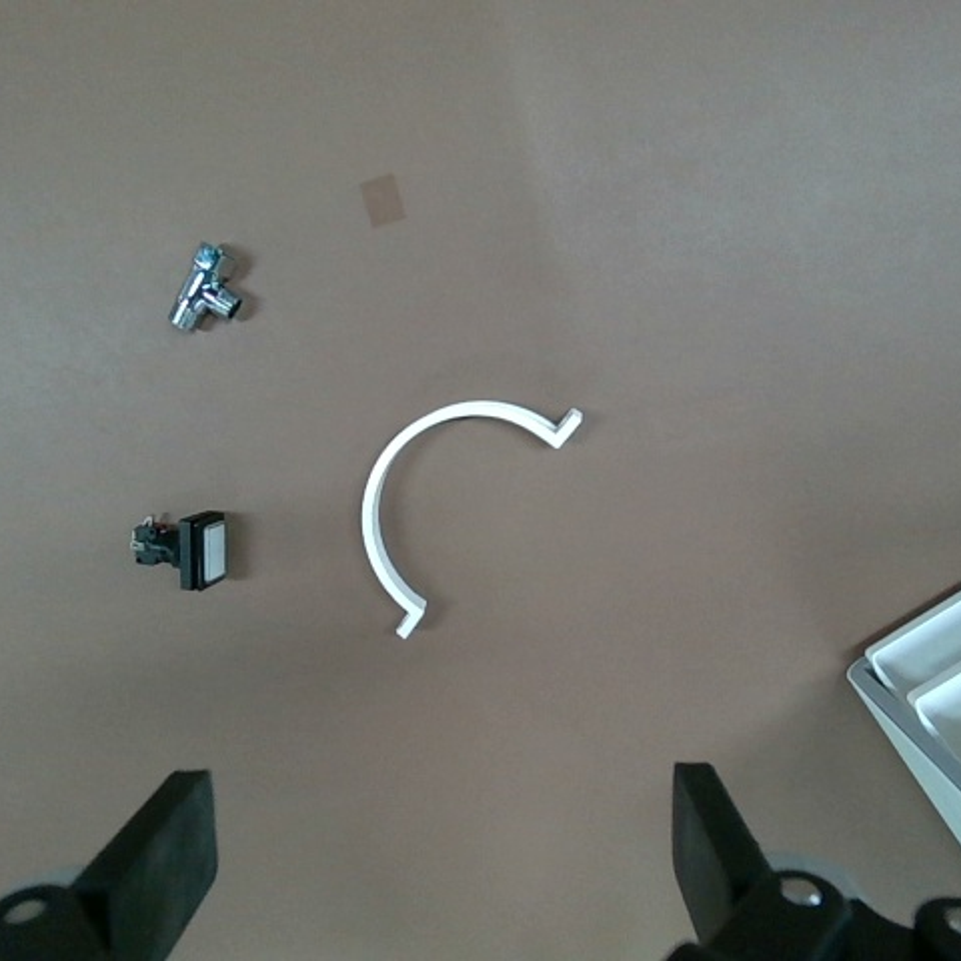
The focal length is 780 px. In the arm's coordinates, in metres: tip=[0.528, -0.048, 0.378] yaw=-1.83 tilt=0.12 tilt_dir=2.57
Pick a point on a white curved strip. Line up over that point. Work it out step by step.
White curved strip: pixel (555, 435)
Spot straight below the gripper: (501, 469)
Gap right in the image ≈ 0.038 m
Gap up in the image ≈ 0.026 m
Image right, in the arm's axes = (cos(yaw), sin(yaw)) = (cos(-1.83), sin(-1.83)) = (-0.256, -0.967)
Image up, in the arm's axes = (-sin(yaw), cos(yaw)) = (0.967, -0.256)
Move = gap right · image right + gap up · image up = 0.038 · (-0.256, -0.967) + 0.026 · (0.967, -0.256) = (0.015, -0.043) m
Target = tip + move = (0.528, -0.048) + (0.015, -0.043) = (0.543, -0.091) m
Length of the move = √(0.015² + (-0.043)²) = 0.046 m
Lined up before moving (within 0.02 m)? 0.046 ≥ 0.02, so no
